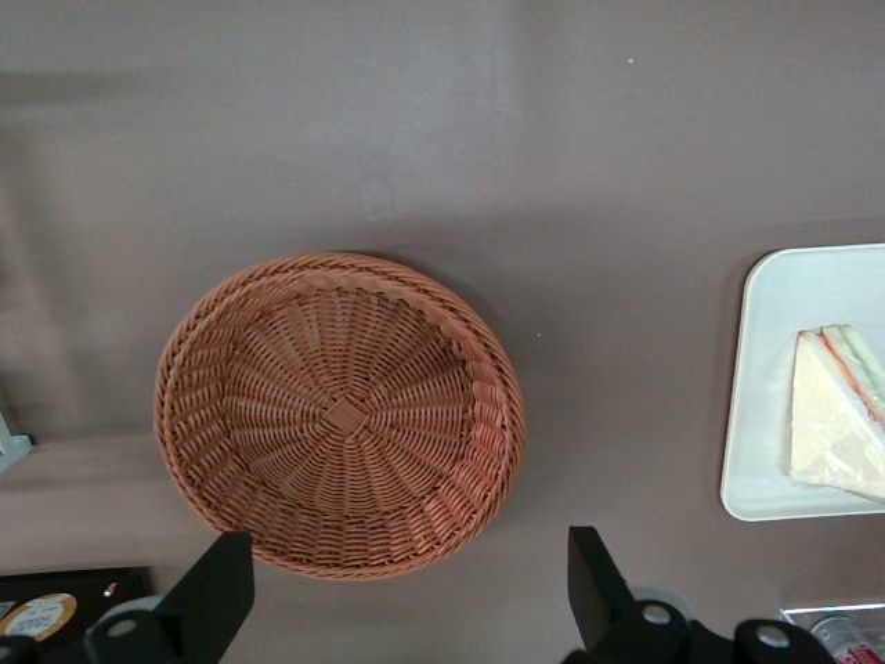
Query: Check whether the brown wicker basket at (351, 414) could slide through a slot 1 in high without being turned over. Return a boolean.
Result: False
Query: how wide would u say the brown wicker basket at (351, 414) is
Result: Around 11.6 in across.
